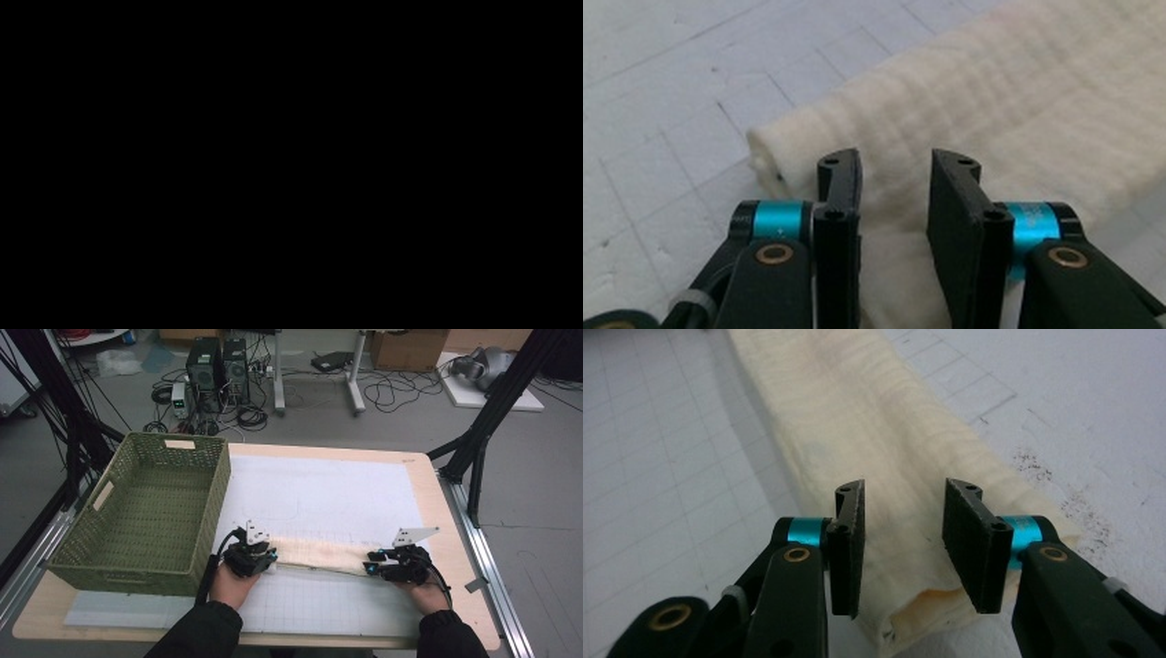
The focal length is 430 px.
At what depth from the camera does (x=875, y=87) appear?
0.374 feet

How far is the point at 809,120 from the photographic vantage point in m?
0.107

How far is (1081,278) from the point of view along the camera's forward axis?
0.064m

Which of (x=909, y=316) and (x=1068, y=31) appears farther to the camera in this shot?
(x=1068, y=31)

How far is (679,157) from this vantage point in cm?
12.8

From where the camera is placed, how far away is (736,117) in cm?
13.6

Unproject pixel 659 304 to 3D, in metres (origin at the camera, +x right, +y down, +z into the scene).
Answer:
(-0.055, 0.036, 0.107)

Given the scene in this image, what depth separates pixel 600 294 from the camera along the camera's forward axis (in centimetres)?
10.7

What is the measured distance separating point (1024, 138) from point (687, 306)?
95 millimetres

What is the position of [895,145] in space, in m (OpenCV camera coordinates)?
(0.005, -0.005, 0.110)

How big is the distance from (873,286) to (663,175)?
74 mm

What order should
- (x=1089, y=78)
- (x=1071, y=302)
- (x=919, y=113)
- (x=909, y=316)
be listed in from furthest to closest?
(x=1089, y=78) → (x=919, y=113) → (x=909, y=316) → (x=1071, y=302)

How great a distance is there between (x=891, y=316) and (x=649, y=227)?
0.239ft

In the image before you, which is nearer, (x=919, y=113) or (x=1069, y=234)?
(x=1069, y=234)

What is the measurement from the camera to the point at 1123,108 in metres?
0.128

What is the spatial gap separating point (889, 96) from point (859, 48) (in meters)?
0.047

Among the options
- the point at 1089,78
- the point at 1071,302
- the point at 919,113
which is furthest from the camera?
the point at 1089,78

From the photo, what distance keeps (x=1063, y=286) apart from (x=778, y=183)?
6.7cm

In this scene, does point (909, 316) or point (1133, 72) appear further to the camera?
point (1133, 72)

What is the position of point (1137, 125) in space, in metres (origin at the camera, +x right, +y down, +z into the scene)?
(0.073, -0.011, 0.123)

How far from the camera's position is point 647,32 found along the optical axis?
0.501ft

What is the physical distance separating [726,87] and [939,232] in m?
0.089

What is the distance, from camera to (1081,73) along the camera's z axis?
0.138 meters
